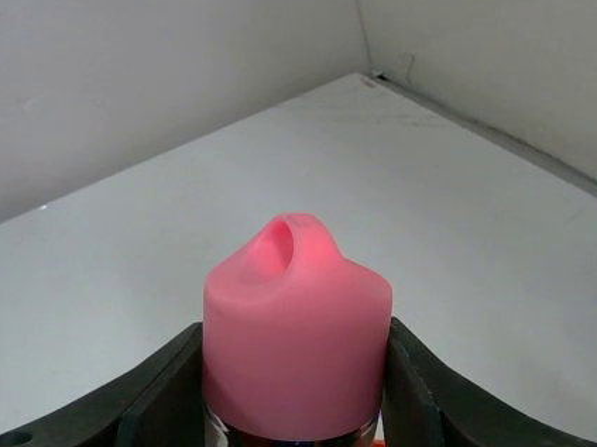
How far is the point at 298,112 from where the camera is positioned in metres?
0.727

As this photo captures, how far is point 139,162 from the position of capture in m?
0.767

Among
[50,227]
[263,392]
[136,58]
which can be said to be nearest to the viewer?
[263,392]

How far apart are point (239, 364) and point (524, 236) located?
367mm

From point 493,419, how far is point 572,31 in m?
0.437

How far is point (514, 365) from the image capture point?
13.08 inches

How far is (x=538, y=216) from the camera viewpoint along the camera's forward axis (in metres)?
0.440

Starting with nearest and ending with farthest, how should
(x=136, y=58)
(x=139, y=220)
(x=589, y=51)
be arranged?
(x=589, y=51) → (x=139, y=220) → (x=136, y=58)

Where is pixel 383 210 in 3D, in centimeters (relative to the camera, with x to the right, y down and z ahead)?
(7.6, -1.1, 50.1)

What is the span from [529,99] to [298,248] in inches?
18.35

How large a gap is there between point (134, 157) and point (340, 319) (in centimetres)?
70.2

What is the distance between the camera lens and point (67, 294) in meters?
0.523

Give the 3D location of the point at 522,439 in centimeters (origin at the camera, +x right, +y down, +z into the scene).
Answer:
(2.8, 2.7, 6.8)

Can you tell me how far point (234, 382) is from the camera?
0.113 m

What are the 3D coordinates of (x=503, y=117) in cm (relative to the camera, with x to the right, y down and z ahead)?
(20.7, -10.6, 56.2)

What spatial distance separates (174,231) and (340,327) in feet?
1.558

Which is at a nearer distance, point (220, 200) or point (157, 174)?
point (220, 200)

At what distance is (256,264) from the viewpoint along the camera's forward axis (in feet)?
0.384

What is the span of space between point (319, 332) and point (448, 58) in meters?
0.570

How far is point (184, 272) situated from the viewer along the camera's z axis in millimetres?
502

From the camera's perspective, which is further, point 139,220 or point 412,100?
point 412,100

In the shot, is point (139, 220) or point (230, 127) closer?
point (139, 220)

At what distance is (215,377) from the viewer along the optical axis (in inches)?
4.59
